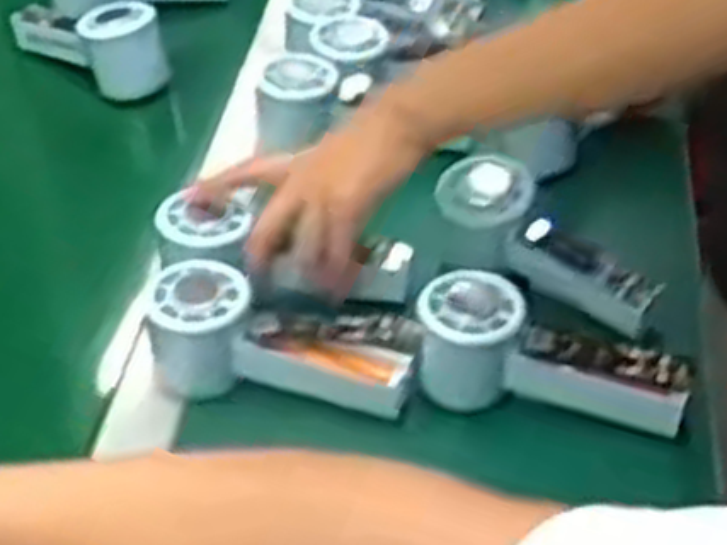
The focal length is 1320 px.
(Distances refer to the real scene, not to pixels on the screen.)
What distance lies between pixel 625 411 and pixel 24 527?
0.34 meters

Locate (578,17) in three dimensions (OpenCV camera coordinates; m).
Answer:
(0.103, -0.122, 0.627)

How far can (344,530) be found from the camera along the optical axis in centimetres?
43.8

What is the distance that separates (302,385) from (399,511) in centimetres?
30.5

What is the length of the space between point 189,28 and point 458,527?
0.80 meters

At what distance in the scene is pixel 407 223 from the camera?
0.83 meters

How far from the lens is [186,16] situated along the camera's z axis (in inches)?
45.07

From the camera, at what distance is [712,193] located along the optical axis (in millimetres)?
820

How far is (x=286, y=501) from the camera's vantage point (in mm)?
456

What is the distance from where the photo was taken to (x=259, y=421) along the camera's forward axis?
0.75 metres

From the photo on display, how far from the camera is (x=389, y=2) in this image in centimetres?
106.1

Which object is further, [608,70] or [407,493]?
[608,70]

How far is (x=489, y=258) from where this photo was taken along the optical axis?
0.81m

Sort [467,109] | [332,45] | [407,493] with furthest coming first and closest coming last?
[332,45] > [467,109] > [407,493]

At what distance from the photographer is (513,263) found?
0.80 meters

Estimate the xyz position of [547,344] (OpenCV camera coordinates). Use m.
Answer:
(0.099, 0.039, 0.709)

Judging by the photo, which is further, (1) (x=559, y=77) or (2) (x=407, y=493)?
(1) (x=559, y=77)

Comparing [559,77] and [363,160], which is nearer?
[559,77]

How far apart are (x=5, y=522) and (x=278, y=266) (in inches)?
13.10

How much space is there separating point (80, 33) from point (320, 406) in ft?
1.46

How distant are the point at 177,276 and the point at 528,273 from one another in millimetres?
210

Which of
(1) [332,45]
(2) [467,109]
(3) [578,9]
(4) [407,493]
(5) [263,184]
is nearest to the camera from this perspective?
(4) [407,493]

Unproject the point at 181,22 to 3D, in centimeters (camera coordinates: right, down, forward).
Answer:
(-15.5, -21.4, 114.6)
